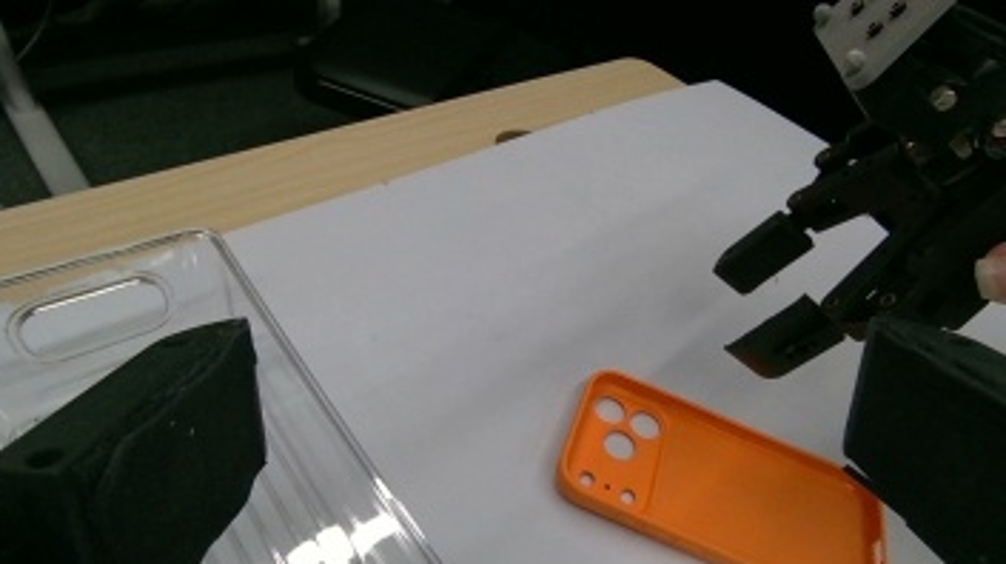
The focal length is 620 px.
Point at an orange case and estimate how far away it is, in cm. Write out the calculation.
Location: (668, 468)
Endpoints: (575, 428), (883, 561)
Span in the image = √((883 − 575)² + (561 − 428)²) = 335 px
Actual span ≈ 15.4 cm
Depth = focal length × actual span ÷ span in the image = 620 × 15.4 ÷ 335 = 28.5 cm
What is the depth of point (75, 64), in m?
1.507
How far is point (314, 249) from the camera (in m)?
0.352
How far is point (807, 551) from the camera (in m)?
0.282
